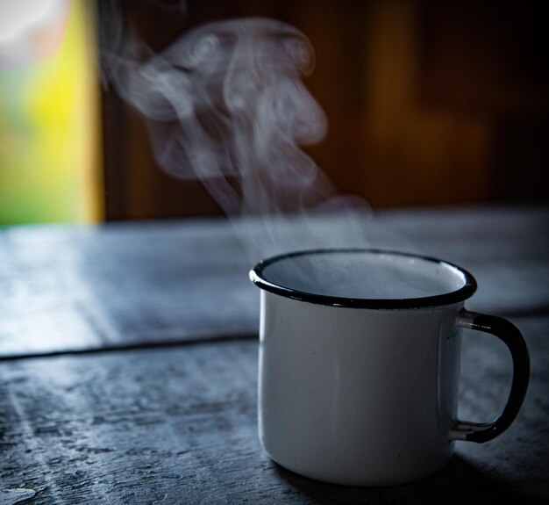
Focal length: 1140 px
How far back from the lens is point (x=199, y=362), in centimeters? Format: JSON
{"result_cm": 58.5}

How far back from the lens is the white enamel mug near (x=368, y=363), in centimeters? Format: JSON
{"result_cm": 42.7}

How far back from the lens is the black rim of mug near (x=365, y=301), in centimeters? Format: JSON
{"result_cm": 42.2}

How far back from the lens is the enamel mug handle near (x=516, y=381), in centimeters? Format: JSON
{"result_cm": 43.6}

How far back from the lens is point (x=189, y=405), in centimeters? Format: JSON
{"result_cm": 52.1}

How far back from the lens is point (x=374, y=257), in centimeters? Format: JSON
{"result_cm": 49.2}

